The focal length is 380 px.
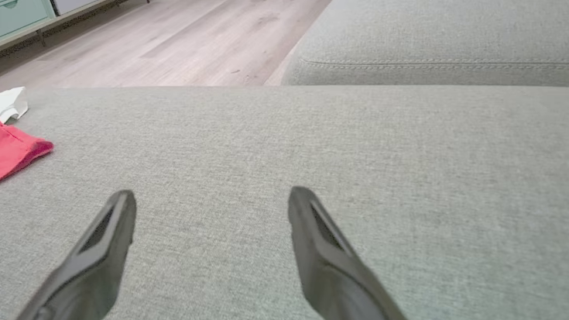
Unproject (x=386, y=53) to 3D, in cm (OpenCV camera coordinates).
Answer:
(12.1, -12.9, 50.2)

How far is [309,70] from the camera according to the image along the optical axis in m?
0.534

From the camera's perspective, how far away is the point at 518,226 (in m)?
0.184

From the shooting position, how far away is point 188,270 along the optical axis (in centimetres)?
17.1

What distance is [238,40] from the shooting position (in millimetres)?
1730

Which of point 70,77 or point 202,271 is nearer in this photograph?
point 202,271

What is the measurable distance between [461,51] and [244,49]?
4.051 ft

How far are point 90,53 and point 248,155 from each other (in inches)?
78.44

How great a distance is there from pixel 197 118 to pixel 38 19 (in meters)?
2.174

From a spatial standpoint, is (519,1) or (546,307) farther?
(519,1)

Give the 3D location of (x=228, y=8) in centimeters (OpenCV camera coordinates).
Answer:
(-32.7, -88.5, 223.9)

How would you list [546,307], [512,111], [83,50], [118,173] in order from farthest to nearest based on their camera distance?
[83,50] > [512,111] > [118,173] > [546,307]

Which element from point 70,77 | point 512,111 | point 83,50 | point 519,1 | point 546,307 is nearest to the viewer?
point 546,307

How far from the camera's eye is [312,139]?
0.260 metres

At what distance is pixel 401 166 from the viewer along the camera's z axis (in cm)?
22.6

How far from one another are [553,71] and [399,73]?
14.7 centimetres

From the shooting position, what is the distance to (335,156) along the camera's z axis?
9.46 inches

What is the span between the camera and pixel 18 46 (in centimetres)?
216.6

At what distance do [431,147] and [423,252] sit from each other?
87 mm

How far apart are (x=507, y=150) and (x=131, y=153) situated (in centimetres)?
23.2

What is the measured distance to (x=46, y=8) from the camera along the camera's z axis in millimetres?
1952

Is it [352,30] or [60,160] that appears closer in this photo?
[60,160]

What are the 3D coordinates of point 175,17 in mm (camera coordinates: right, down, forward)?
(-660, -871, 2267)
